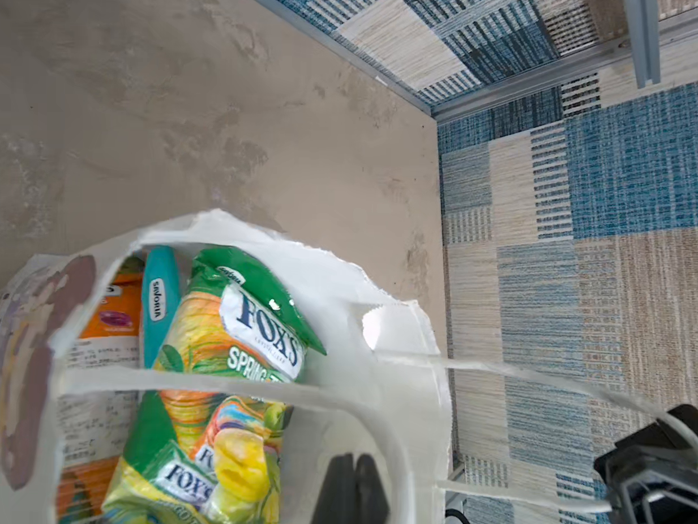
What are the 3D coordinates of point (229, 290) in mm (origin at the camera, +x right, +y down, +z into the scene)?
(-68, 15, 216)

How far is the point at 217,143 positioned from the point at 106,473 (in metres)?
0.32

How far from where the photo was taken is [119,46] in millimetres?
350

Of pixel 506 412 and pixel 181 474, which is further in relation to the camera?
pixel 506 412

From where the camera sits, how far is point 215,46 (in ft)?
1.41

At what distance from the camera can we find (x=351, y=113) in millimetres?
610

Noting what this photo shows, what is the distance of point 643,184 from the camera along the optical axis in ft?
2.08

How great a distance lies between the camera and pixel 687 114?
0.60 meters

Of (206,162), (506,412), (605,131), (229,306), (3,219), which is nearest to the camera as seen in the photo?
(229,306)

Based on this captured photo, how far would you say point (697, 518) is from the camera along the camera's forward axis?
172mm

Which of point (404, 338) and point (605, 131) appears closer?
point (404, 338)

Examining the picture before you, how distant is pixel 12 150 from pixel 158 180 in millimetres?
108

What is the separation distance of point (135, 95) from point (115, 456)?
0.30 metres

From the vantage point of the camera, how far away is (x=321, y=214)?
539 mm

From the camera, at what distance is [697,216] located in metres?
0.59

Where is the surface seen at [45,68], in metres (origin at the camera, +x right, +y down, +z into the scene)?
(-0.245, -0.146, 0.307)

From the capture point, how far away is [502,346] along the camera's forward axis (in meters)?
0.78

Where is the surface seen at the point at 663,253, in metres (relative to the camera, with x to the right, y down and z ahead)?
(0.512, -0.013, 0.615)

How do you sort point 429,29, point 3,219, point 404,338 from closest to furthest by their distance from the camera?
point 404,338 → point 3,219 → point 429,29

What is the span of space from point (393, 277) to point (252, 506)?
488 mm

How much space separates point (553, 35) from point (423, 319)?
2.079 ft

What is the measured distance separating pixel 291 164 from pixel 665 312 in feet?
2.06

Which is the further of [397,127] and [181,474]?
[397,127]
